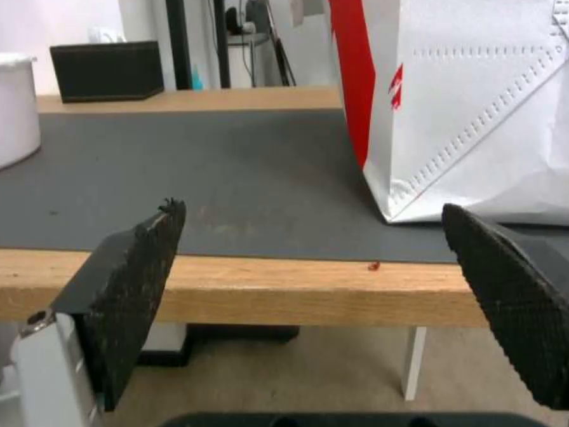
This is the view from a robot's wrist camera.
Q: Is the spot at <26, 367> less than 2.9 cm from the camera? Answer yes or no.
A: no
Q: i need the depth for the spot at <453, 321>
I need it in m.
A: 0.214 m
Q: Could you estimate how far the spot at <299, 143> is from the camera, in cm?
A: 43.3 cm
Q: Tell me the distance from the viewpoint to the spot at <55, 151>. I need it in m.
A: 0.458 m
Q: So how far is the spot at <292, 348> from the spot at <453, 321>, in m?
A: 1.060 m
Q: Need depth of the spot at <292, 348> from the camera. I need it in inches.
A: 47.8 in
